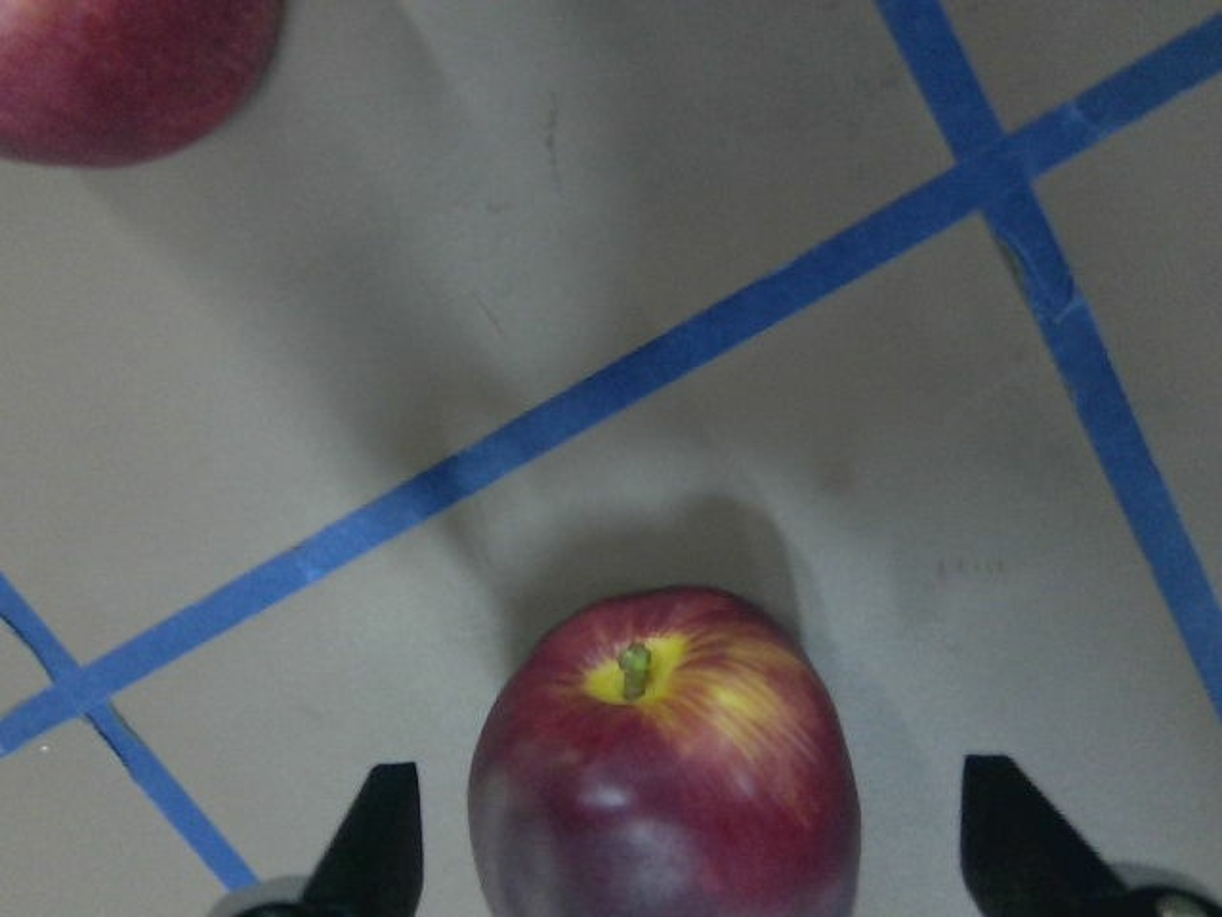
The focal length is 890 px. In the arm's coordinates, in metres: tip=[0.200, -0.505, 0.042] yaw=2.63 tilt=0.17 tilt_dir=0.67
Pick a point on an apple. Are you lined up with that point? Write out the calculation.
Apple: at (663, 772)
Where the gripper would land: (684, 779)
Offset right in the image ≈ -0.004 m
Offset up in the image ≈ 0.011 m
Image right, in the arm's axes = (cos(yaw), sin(yaw)) = (cos(2.63), sin(2.63)) = (-0.872, 0.490)
Image up, in the arm's axes = (-sin(yaw), cos(yaw)) = (-0.490, -0.872)
Move = offset right × image right + offset up × image up = -0.004 × (-0.872, 0.490) + 0.011 × (-0.490, -0.872) = (-0.002, -0.012) m
Goal = tip + move = (0.200, -0.505) + (-0.002, -0.012) = (0.198, -0.517) m
Distance to move = √((-0.002)² + (-0.012)²) = 0.012 m
Lined up (within 0.02 m)? 0.012 < 0.02, so yes
